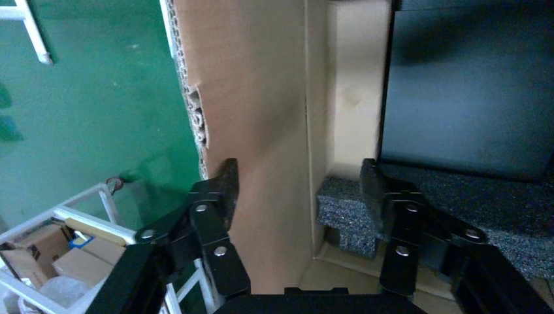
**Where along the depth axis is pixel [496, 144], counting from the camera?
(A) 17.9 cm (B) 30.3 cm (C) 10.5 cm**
(B) 30.3 cm

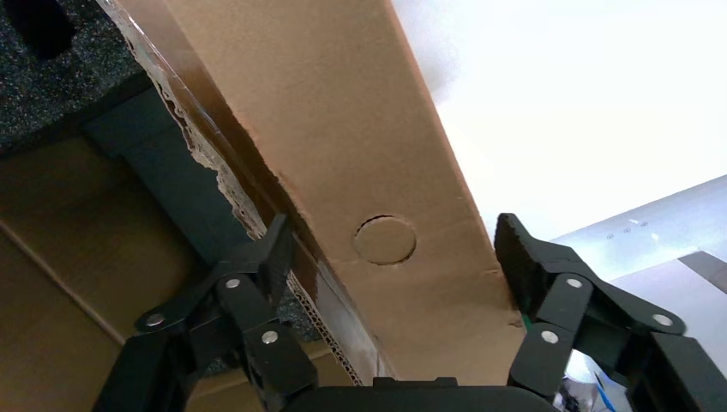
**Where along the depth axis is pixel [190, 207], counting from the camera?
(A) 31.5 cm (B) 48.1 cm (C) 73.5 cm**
(B) 48.1 cm

